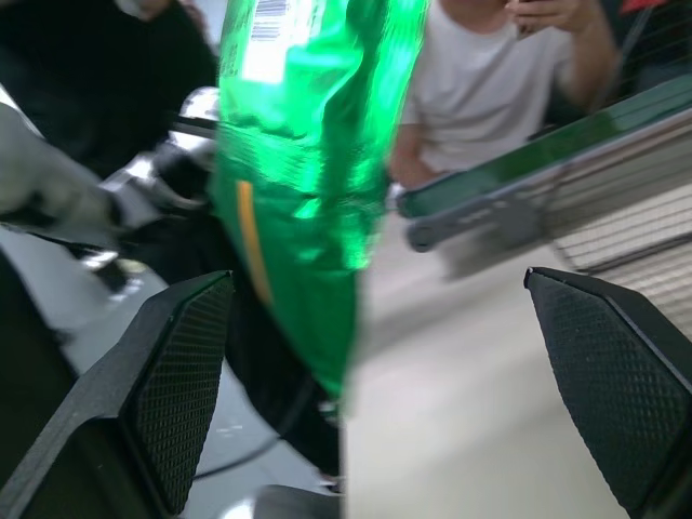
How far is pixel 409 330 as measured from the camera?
0.43 metres

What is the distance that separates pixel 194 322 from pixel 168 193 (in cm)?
35.0

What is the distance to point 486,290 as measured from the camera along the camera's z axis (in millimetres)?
422

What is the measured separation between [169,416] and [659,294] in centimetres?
37.0

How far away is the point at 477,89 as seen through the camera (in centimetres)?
86.2

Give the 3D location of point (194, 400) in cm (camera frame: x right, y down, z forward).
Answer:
(-2.6, 2.6, 7.7)

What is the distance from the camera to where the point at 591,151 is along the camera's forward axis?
42.7 centimetres

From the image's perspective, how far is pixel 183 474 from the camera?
7.1 cm

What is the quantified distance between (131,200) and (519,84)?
0.79 metres

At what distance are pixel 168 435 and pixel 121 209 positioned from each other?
0.37 m

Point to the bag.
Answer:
[313, 142]

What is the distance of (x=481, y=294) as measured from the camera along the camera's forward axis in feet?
1.38

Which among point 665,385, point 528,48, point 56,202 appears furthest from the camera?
point 528,48

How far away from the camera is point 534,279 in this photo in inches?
4.00

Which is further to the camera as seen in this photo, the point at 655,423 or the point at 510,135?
the point at 510,135

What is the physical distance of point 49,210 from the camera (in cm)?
32.2

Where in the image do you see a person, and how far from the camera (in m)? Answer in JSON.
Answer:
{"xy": [487, 65], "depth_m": 0.842}

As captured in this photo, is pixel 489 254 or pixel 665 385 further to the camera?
pixel 489 254

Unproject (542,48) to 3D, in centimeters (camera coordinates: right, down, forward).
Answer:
(40.4, -41.9, 84.4)
